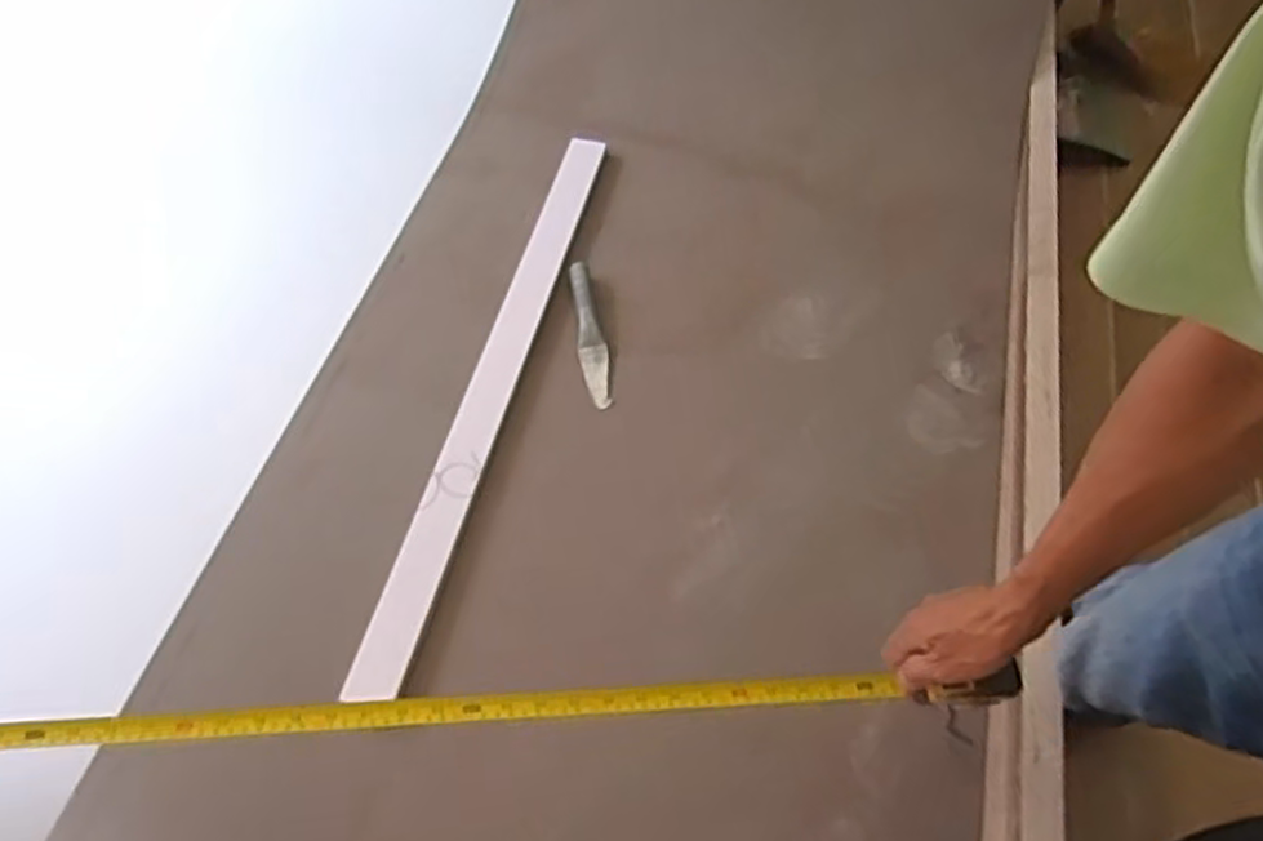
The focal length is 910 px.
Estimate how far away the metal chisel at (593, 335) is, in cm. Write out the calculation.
Edge pixels: (574, 261), (605, 410)
Physical size ≈ 18.6 cm
Size in pixels = sqrt((605 - 574)^2 + (410 - 261)^2) = 152 px
Distance = focal length * physical size / size in pixels = 910 * 18.6 / 152 = 111.4 cm
